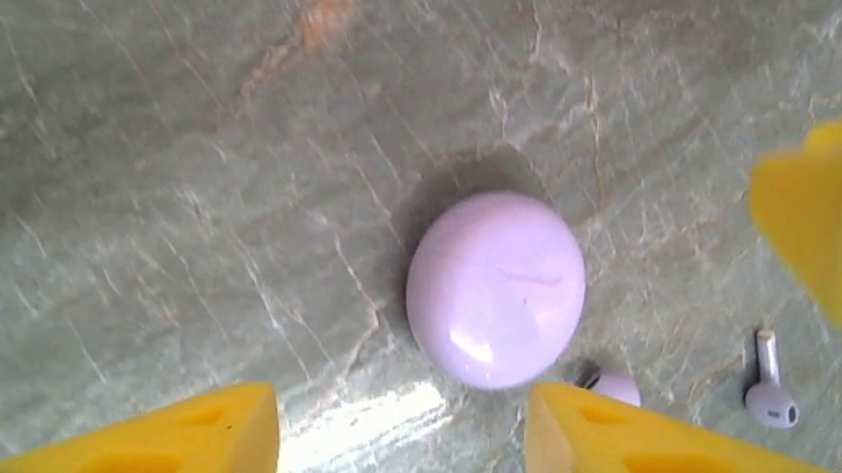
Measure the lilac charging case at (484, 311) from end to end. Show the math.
Physical span ~ 4.7 cm
Endpoints: (452, 376), (539, 203)
Span in the image = sqrt((539 - 452)**2 + (376 - 203)**2) = 194 px
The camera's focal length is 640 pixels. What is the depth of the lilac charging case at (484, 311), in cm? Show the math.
Distance from the camera = focal length * physical span / span in the image = 640 * 4.7 / 194 = 15.5 cm
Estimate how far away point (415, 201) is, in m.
0.164
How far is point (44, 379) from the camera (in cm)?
12.8
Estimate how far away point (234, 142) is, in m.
0.141
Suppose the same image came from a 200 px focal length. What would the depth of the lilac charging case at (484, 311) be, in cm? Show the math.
Distance from the camera = focal length * physical span / span in the image = 200 * 4.7 / 194 = 4.8 cm
